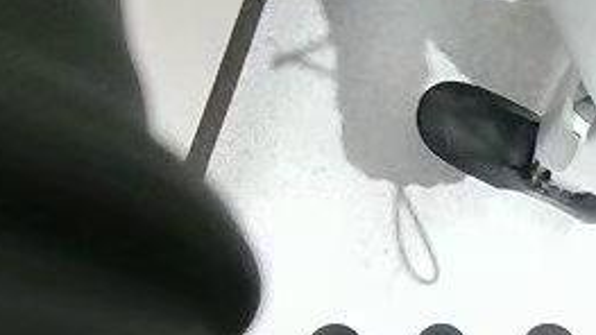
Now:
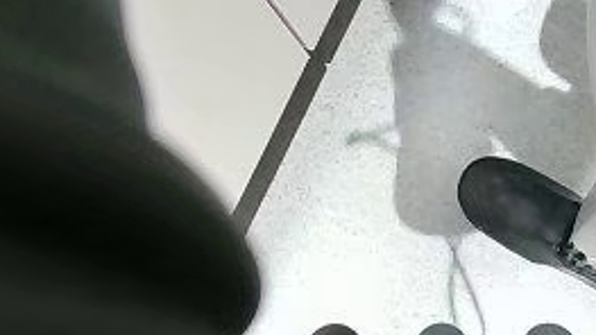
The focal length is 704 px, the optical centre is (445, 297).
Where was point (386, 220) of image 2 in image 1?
[346, 158]
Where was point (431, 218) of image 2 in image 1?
[392, 152]
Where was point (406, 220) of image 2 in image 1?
[367, 156]
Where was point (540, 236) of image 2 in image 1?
[503, 159]
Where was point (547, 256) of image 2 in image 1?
[511, 181]
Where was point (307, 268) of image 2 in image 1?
[269, 216]
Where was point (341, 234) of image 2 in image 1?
[299, 174]
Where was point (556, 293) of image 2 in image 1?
[522, 218]
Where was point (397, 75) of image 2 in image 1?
[342, 0]
